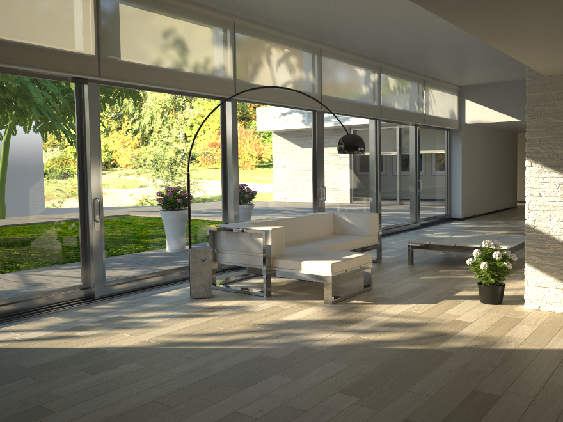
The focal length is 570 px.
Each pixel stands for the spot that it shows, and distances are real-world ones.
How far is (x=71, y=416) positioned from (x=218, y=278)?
3.60m

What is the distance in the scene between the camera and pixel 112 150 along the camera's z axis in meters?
5.59

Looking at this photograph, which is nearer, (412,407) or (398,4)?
(412,407)

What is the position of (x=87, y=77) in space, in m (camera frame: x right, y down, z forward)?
(-1.75, -1.21, 5.15)

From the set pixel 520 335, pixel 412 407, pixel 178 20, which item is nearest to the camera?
pixel 412 407

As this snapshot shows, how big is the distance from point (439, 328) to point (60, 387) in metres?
2.65

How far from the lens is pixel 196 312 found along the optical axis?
492 centimetres

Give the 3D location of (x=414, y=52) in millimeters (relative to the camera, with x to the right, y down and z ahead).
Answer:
(2111, -2516, 8890)

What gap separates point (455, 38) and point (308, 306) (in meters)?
4.95

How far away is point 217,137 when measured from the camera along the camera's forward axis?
6769 millimetres

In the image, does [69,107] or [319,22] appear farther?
[319,22]

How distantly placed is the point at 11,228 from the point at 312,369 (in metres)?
3.01

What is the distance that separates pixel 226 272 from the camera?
682cm

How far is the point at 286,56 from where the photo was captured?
753cm

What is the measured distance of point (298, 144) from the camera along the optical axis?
312 inches

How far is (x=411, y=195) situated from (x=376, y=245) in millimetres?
4294

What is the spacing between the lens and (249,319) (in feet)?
15.3

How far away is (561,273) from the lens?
4631mm

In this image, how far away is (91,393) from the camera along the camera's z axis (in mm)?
3167

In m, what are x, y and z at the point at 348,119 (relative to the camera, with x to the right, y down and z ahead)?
(1.07, -1.46, 9.00)

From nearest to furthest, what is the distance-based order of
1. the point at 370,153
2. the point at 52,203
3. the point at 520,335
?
the point at 520,335
the point at 52,203
the point at 370,153

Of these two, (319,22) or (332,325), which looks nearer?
(332,325)

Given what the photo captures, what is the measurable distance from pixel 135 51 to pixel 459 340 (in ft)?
13.1
